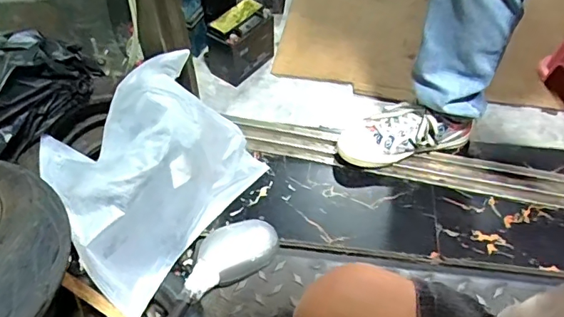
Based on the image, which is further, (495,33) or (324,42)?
(324,42)

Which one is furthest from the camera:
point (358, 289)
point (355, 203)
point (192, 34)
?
point (192, 34)

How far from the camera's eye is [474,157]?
0.97 m

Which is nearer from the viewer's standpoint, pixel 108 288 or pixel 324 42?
pixel 108 288

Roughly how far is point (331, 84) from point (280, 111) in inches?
5.36

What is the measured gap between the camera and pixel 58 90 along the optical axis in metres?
0.74

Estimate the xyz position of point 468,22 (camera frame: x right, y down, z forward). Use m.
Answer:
(0.287, -0.209, 0.747)

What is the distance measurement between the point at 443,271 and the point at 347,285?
1.365 ft

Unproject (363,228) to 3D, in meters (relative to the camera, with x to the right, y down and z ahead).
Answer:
(0.142, 0.121, 0.848)

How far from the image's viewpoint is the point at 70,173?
0.72 metres

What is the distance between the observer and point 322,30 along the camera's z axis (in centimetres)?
119.8

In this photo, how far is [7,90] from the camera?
690mm

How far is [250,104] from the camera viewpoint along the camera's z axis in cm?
102.8

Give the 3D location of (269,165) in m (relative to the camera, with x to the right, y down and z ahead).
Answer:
(-0.025, 0.013, 0.932)

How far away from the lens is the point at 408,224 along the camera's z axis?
0.86 meters

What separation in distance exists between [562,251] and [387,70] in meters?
0.49

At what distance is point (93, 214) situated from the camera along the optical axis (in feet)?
2.25

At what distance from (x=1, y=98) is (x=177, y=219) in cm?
31.5

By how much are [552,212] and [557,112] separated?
0.843 feet

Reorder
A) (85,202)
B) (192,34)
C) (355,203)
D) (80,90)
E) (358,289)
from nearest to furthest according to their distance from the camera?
(358,289) < (85,202) < (80,90) < (355,203) < (192,34)

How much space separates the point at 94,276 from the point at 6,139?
0.755 feet

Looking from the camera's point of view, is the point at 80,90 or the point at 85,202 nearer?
the point at 85,202

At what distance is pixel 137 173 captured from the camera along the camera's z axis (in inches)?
27.57
